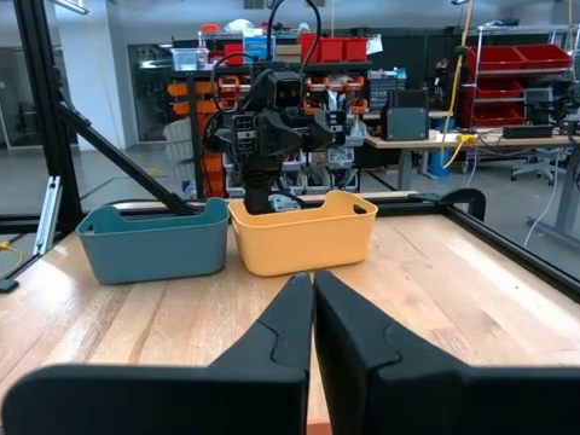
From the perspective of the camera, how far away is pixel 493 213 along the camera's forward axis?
10.675ft

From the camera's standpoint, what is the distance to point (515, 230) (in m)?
2.87

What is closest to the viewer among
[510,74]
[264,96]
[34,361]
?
[34,361]

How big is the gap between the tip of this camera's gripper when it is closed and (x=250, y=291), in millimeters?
405

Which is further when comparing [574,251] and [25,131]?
[25,131]

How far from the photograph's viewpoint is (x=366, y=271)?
1.821ft

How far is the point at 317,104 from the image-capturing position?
7.616 feet

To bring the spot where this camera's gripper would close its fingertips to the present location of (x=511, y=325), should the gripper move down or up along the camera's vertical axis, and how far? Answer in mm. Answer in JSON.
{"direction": "down", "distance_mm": 96}

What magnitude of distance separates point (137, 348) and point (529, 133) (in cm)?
270.4

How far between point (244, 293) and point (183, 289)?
0.279 ft

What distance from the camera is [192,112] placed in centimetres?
265.7

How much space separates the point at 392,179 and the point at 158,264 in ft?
10.69

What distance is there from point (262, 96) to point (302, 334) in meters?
0.58

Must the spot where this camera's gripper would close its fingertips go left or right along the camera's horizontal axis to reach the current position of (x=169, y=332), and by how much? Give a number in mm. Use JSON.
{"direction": "left", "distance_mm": 135}

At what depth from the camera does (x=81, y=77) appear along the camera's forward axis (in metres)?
4.67

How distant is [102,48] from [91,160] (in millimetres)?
1357

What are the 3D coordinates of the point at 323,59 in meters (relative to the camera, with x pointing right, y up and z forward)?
(0.190, 0.919, 2.291)

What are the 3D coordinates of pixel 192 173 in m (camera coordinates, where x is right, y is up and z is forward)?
(-0.734, 0.331, 2.905)

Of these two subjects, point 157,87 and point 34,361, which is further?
point 157,87

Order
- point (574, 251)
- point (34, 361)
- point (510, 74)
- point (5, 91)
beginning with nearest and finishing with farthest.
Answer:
point (34, 361) < point (574, 251) < point (510, 74) < point (5, 91)

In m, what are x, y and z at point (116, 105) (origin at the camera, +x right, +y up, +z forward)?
(-2.158, 1.388, 4.738)

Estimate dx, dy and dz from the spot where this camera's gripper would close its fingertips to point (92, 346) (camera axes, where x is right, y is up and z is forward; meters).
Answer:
(-0.211, -0.115, 0.286)

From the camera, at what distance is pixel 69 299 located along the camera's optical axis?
0.49 meters

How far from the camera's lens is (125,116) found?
15.681 feet

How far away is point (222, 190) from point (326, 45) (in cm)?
119.2

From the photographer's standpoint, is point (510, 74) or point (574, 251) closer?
point (574, 251)

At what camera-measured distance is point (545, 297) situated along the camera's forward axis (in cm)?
47.6
